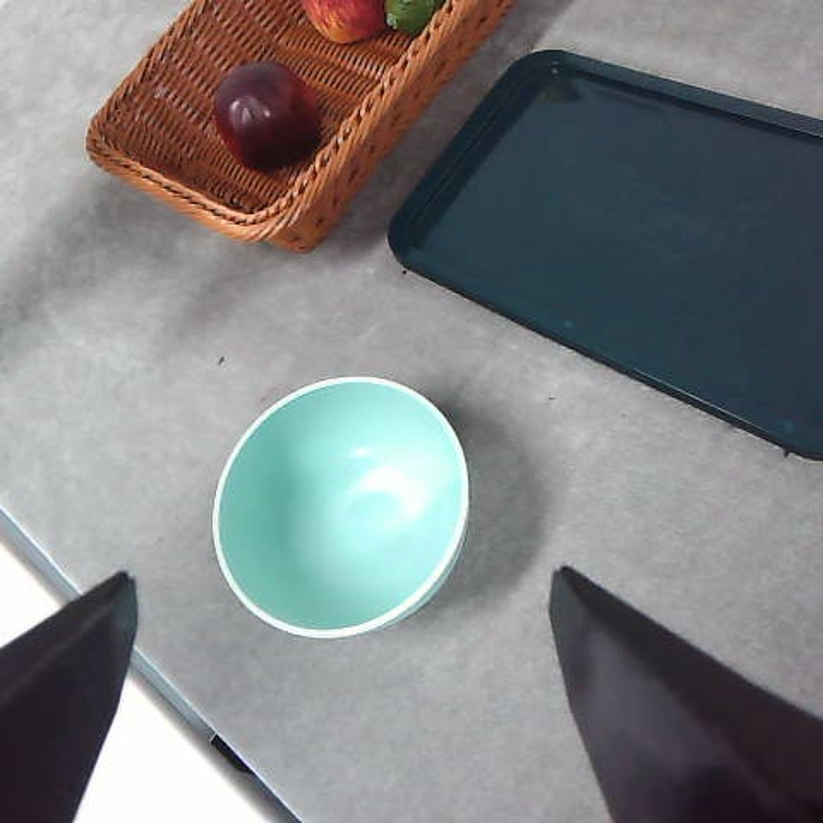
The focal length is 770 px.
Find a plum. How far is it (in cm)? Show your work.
Pixel: (264, 110)
Endpoints: (222, 137), (309, 94)
Size in the image = √((309 - 222)² + (137 - 94)²) = 97 px
Real size ≈ 6.1 cm
Distance from the camera = focal length · real size / size in the image = 770 · 6.1 / 97 = 48.4 cm
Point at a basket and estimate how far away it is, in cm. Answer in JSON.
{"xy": [347, 129], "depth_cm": 42.2}
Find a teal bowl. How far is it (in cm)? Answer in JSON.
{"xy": [343, 503], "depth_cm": 39.0}
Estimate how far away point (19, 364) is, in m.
0.525
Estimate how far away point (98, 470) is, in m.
0.464
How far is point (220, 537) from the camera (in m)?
0.331
